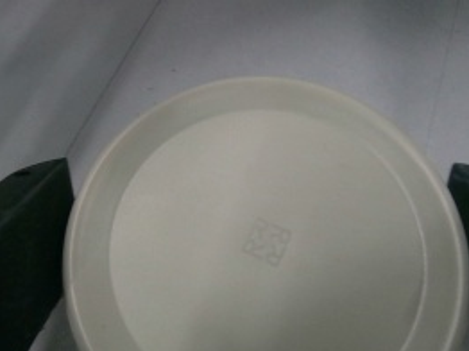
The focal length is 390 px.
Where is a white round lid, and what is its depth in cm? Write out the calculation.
Location: (303, 326)
Opposite edges: (67, 254), (466, 254)
Apparent size = 466 − 67 = 399 px
Physical size ≈ 7.1 cm
Distance from the camera = focal length × physical size ÷ apparent size = 390 × 7.1 ÷ 399 = 6.9 cm
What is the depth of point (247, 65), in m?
0.12
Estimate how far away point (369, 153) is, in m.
0.09
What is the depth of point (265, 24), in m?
0.12
